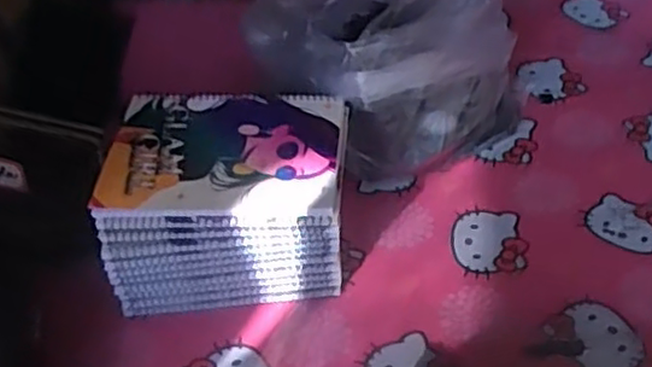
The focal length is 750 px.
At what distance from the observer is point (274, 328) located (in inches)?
26.83

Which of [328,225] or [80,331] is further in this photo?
[80,331]

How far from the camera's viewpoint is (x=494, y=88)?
0.823 metres

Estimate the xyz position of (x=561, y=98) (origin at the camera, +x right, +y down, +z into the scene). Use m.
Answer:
(0.285, -0.103, 0.884)

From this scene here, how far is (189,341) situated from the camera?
68.4 cm

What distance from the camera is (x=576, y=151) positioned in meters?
0.817

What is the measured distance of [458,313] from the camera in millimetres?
674

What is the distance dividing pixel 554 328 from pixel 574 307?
33mm

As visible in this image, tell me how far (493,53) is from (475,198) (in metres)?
0.166

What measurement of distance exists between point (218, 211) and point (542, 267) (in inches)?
12.36

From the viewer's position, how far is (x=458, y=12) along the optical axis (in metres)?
0.761

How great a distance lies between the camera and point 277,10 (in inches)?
30.44

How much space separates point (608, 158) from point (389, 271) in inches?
11.37

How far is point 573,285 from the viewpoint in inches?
27.06

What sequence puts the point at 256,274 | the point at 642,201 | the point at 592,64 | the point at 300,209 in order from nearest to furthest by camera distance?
the point at 300,209, the point at 256,274, the point at 642,201, the point at 592,64

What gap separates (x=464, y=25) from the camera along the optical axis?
76.5 centimetres

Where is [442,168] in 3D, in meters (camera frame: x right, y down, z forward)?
(0.129, -0.017, 0.812)

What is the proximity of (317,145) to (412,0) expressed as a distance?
0.174 meters

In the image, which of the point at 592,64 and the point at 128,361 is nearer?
the point at 128,361

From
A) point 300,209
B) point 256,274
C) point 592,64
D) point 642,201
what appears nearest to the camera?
point 300,209

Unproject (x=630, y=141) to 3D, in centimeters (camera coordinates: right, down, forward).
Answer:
(34.6, -4.8, 82.0)

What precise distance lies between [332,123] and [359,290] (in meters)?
0.158

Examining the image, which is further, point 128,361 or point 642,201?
point 642,201
